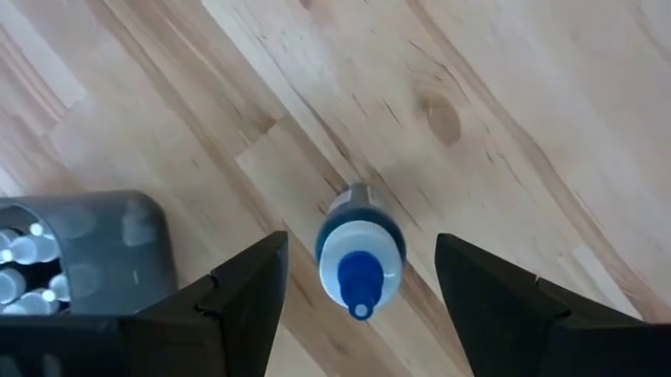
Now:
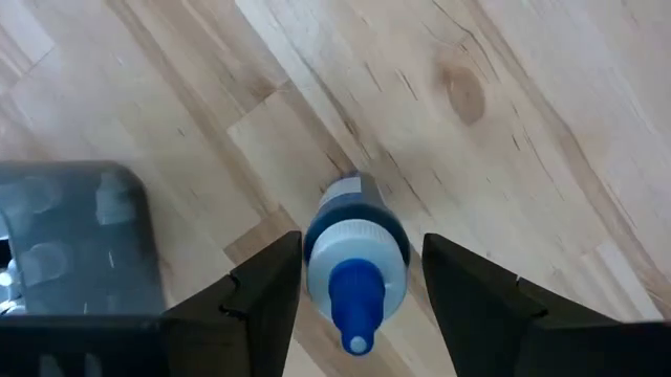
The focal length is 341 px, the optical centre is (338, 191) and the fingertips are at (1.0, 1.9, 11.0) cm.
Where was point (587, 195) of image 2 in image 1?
[558, 202]
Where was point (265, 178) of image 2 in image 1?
[269, 199]
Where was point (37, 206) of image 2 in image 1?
[74, 232]
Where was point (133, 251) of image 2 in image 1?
[155, 269]
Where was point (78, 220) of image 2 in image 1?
[108, 243]
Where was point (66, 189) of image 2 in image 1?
[98, 216]
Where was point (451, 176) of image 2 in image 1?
[434, 190]
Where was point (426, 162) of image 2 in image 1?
[411, 179]
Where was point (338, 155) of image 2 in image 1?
[333, 176]
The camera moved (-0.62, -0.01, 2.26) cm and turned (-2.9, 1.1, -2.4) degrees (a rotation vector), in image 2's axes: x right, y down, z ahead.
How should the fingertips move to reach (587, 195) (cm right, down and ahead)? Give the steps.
Match in image 1: (558, 202)
Lens distortion: small
Corrected for the turn = (558, 202) rotated by (2.9, -1.1, 2.4) degrees = (548, 194)
Disparity in x = 548 − 587 = -39 px
Pixels from centre = 548 − 338 = 210 px
Depth = (focal length × move right − pixels from centre × move ahead) / disparity = (341 × (-0.62) − 210 × 2.26) / (-39) = (-211.42 − 474.6) / (-39) = -686.02 / (-39) = 17.6 cm
Right of the camera ≈ 13.1 cm
Down from the camera ≈ 0.2 cm
From the fingertips = (right, down, depth) − fingertips = (13.1, 0.2, 17.6) − (1.0, 1.9, 11.0) = (12.1, -1.7, 6.6) cm
Between the fingers? no
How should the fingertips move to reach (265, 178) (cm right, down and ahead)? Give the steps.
Match in image 1: (269, 199)
Lens distortion: small
Corrected for the turn = (269, 199) rotated by (2.9, -1.1, 2.4) degrees = (262, 179)
Disparity in x = 262 − 265 = -3 px, too small to triangulate
Estimated depth ≈ 18.3 cm
Right of the camera = (x − centre x) × depth / focal length = (265 − 338) × 18.3 / 341 = -3.9 cm
Down from the camera = (y − centre y) × depth / focal length = (178 − 191) × 18.3 / 341 = -0.7 cm
From the fingertips = (right, down, depth) − fingertips = (-3.9, -0.7, 18.3) − (1.0, 1.9, 11.0) = (-4.9, -2.6, 7.3) cm
Between the fingers? no
